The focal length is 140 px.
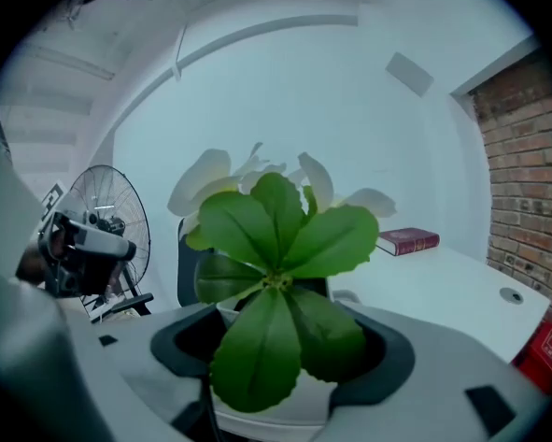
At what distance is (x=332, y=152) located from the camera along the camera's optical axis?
1.744 feet

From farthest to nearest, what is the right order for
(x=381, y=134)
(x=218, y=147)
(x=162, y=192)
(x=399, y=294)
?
(x=162, y=192)
(x=218, y=147)
(x=381, y=134)
(x=399, y=294)

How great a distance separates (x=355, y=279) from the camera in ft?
1.04

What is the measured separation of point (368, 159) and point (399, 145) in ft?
0.58

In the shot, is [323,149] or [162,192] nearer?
[323,149]

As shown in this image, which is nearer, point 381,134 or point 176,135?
point 381,134

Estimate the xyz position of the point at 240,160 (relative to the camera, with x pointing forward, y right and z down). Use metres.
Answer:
(0.619, -0.164, -0.281)

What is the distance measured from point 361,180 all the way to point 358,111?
31.7 cm

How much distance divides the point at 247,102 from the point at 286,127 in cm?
24.9

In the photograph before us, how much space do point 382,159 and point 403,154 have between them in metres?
0.11

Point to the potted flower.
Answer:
(276, 266)

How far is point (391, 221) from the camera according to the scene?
0.51 m

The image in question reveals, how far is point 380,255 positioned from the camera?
1.340ft

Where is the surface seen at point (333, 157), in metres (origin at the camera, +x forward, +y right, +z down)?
(0.533, 0.237, -0.265)

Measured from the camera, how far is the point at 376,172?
19.66 inches

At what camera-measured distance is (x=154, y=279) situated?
0.84 metres

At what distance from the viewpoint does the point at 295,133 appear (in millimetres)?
552

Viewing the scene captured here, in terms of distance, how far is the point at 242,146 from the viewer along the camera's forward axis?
1.993 feet
